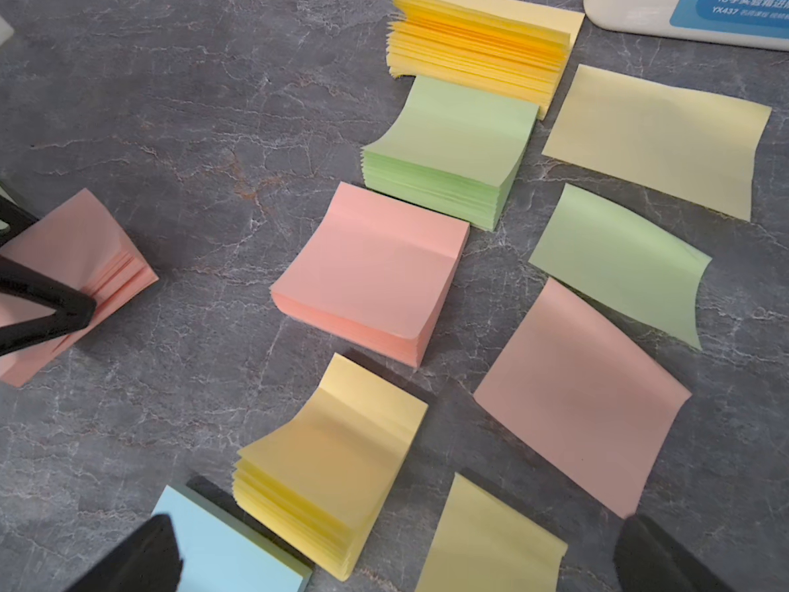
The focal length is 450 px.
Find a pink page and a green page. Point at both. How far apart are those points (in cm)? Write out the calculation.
Pink page: pixel (576, 390), depth ≈ 20.6 cm
Green page: pixel (602, 249), depth ≈ 22.8 cm
Gap in the image plane ≈ 6.6 cm
Depth gap = 22.8 - 20.6 = 2.2 cm
Straight-line distance = √(gap in the image plane² + depth gap²) = √(6.6² + 2.2²) = 7.0 cm
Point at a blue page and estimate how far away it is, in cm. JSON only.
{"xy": [245, 583], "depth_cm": 19.3}
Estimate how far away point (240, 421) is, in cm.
23.2
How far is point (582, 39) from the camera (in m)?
0.285
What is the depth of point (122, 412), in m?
0.242
